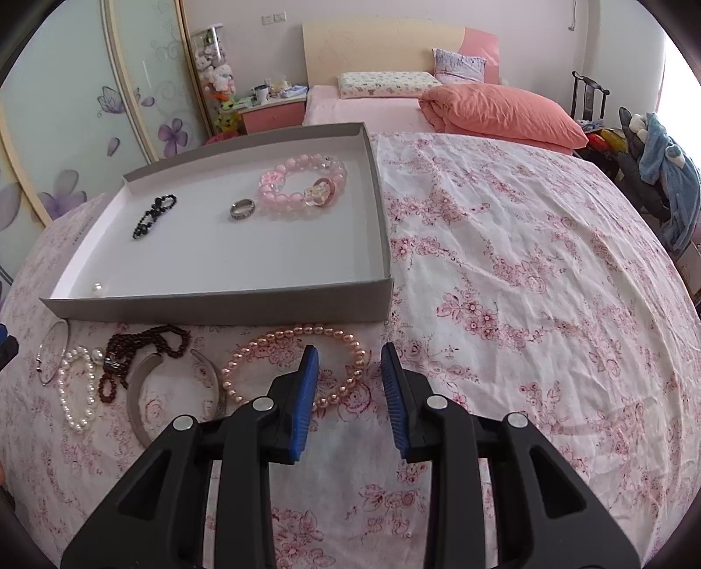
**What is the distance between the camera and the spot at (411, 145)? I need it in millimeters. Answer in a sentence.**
Along the camera's viewing axis, the spot at (411, 145) is 270mm out.

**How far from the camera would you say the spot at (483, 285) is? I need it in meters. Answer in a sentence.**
Relative to the camera, the spot at (483, 285) sits at a depth of 0.151m.

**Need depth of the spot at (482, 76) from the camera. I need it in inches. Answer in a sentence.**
The spot at (482, 76) sits 54.7in from the camera.

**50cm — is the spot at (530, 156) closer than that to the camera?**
Yes.

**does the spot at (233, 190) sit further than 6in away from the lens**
Yes.

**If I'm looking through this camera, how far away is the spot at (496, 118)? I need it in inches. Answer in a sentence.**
Seen from the camera, the spot at (496, 118) lies at a depth of 29.8in.

